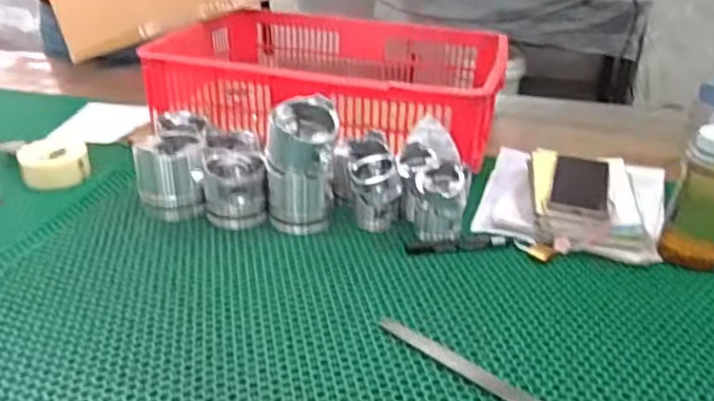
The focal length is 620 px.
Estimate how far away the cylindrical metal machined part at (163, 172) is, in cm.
89.1
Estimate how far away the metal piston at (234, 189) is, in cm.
87.5
